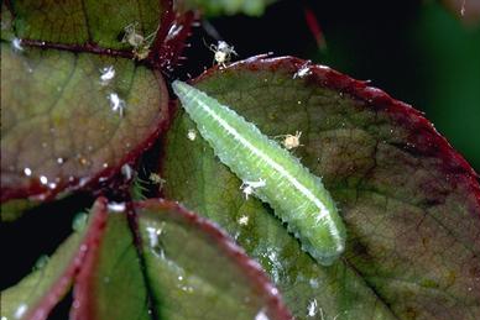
the green larva @ [269, 174] distance from lens	6cm
point [36, 68] distance from viewpoint	6cm
point [182, 19] distance from lens	6cm
point [395, 40] depth (from camera)	7cm
depth of point [355, 105]	6cm
